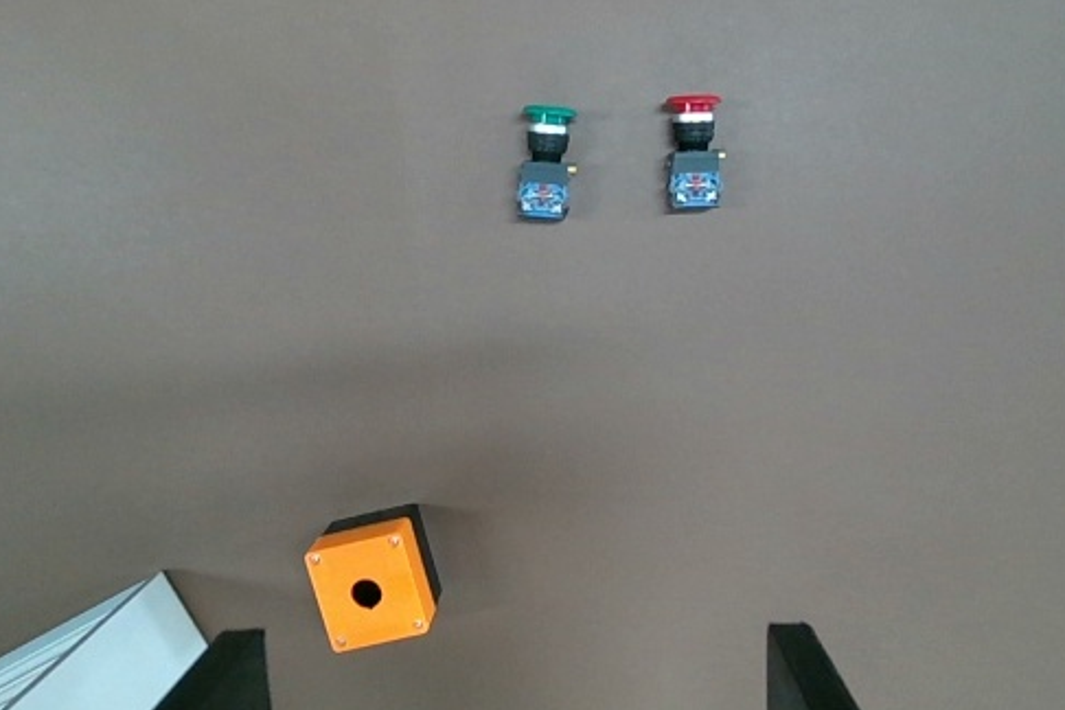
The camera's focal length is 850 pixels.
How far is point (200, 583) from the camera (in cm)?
67.2
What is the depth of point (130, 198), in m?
0.627
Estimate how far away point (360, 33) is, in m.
0.606
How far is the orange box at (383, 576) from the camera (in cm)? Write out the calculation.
True span ≈ 8.3 cm
Endpoints: (317, 593), (432, 565)
Apparent span = √((432 − 317)² + (593 − 565)²) = 118 px
Distance = focal length × true span / apparent span = 850 × 8.3 / 118 = 59.8 cm
